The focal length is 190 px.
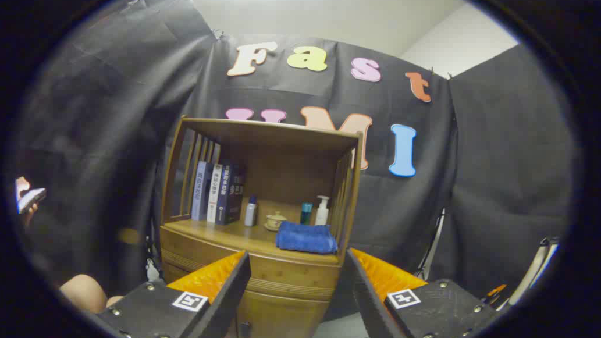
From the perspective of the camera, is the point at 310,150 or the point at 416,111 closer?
the point at 310,150

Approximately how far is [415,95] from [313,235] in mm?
1105

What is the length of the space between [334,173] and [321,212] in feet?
0.71

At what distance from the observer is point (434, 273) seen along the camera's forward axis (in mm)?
750

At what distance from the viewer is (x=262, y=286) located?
1.374 ft

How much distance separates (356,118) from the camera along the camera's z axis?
92.4 centimetres

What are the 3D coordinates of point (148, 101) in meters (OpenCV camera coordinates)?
(-0.746, -0.401, 0.654)

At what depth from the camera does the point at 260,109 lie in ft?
3.08

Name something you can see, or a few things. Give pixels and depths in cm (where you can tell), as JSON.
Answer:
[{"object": "drawer", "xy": [277, 275], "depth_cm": 42.3}, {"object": "countertop", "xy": [226, 232], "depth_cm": 56.1}, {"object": "phone", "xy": [29, 200]}, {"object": "small white bottle", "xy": [250, 210], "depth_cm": 72.4}, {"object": "folded blue towel", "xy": [307, 237], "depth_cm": 50.8}, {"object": "white pump bottle", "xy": [322, 210], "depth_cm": 72.3}]

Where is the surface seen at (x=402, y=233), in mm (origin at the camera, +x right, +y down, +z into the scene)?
(520, 367, 816)

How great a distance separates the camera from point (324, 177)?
2.742 ft

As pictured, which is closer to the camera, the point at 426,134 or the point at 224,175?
the point at 224,175

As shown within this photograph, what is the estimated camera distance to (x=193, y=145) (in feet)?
2.03

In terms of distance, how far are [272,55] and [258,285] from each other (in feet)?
4.40

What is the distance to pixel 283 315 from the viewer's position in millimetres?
408

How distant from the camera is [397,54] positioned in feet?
4.01

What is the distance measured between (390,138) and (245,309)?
41.42 inches

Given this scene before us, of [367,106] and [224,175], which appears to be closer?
[224,175]
